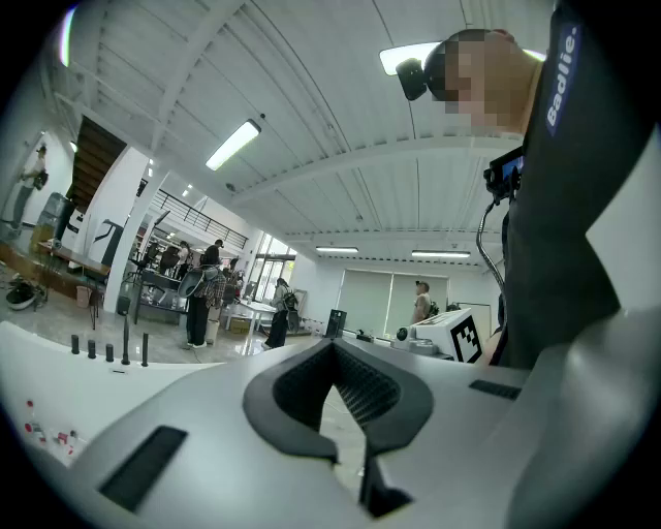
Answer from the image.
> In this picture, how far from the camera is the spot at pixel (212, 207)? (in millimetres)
7197 mm
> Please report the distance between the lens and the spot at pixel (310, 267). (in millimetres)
5953 mm
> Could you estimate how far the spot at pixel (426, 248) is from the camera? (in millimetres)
3510 mm
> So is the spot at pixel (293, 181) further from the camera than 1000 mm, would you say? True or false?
true
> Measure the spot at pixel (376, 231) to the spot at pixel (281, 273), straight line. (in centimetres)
384.3 cm
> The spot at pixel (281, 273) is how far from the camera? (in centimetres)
566.9 cm
